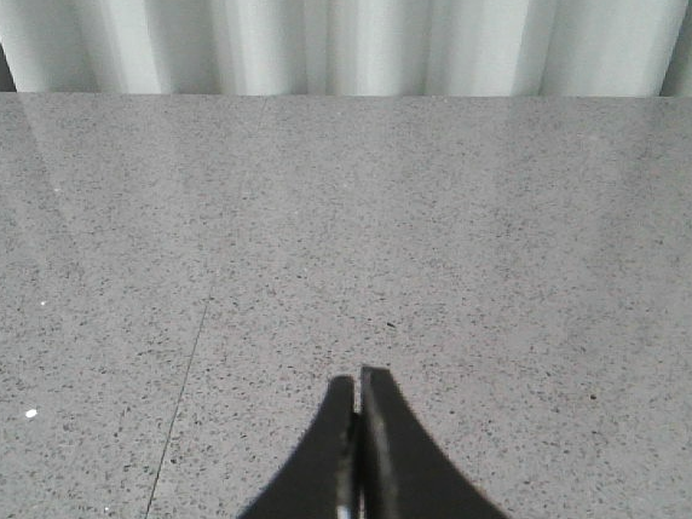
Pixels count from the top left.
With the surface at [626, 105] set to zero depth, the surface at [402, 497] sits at -58.1cm.
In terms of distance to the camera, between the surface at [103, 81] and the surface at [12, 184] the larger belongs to the surface at [103, 81].
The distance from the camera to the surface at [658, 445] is 32.4cm.
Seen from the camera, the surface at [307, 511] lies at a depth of 7.0cm.
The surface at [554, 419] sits 33.5cm from the camera.
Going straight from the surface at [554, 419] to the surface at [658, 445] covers 5.4cm.
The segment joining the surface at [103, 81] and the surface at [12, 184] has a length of 21.0cm.
